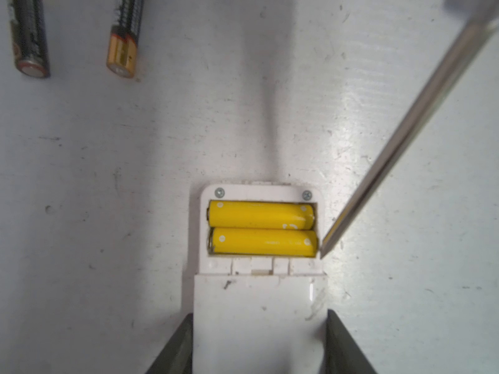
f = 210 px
### What's the straight-line gap from fingertip to the yellow battery at x=264, y=242? Measure in millimeters.
roughly 41 mm

